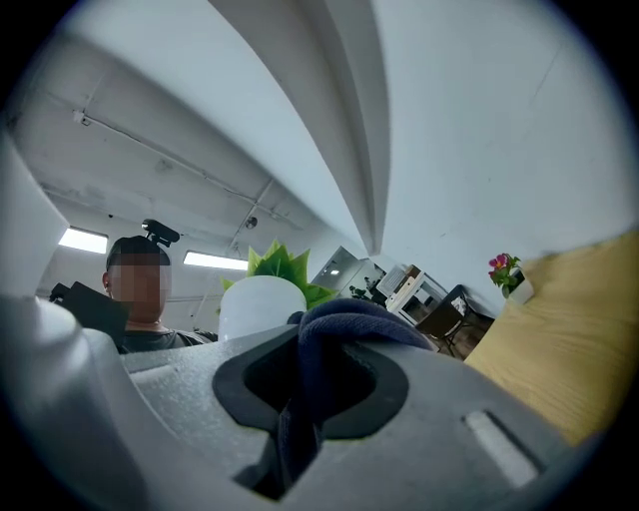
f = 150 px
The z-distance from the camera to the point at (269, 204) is 2.49 m.
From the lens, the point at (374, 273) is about 5.03 m away.
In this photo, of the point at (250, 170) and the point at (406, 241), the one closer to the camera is the point at (406, 241).
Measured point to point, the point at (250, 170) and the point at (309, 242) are 2.18 m apart.
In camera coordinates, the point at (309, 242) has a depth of 3.69 m.
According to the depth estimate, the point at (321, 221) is 3.53 m from the camera.
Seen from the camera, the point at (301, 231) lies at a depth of 3.79 m.
